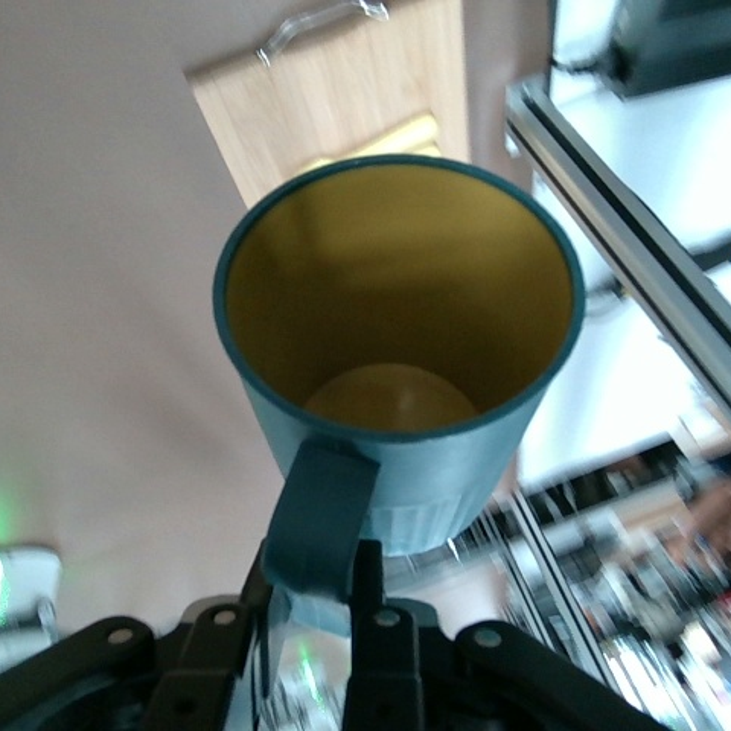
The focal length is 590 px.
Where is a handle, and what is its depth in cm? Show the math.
Location: (323, 506)
Endpoints: (301, 593), (334, 451)
Span in pixels = sqrt((334 - 301)^2 + (593 - 451)^2) = 146 px
True span ≈ 3.0 cm
Distance from the camera = focal length * true span / span in pixels = 590 * 3.0 / 146 = 12.1 cm
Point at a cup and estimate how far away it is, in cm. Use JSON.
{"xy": [398, 293], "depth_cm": 19.4}
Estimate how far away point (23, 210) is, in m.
0.541
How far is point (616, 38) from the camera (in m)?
0.581
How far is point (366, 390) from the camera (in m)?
0.219
